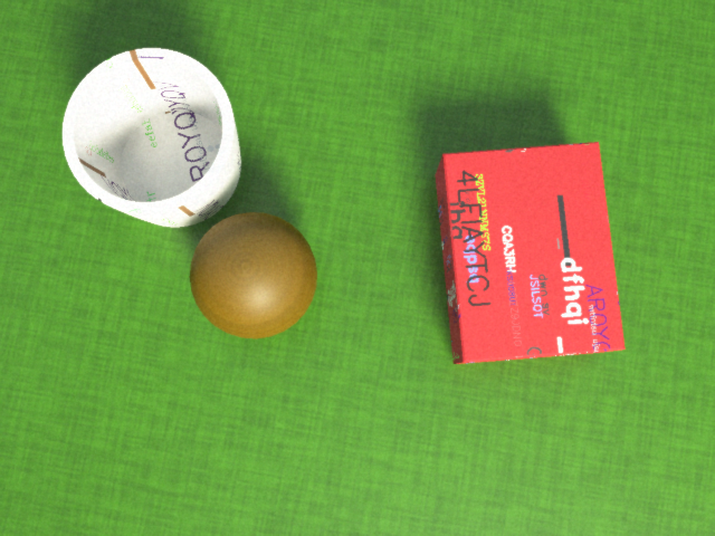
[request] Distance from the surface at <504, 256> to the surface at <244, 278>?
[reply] 11 cm
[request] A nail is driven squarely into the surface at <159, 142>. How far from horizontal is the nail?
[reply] 90°
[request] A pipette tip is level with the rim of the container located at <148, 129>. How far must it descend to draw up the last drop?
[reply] 5 cm
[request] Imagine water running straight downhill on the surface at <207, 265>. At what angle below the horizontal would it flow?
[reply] 37°
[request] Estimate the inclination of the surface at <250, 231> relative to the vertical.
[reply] 56°
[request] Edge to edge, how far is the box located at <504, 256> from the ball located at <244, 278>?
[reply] 6 cm
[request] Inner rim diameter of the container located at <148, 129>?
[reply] 6 cm
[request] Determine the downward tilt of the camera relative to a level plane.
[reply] 82°
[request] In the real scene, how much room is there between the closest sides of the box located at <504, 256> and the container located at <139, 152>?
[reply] 9 cm
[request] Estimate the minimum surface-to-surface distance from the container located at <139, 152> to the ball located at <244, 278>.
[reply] 1 cm
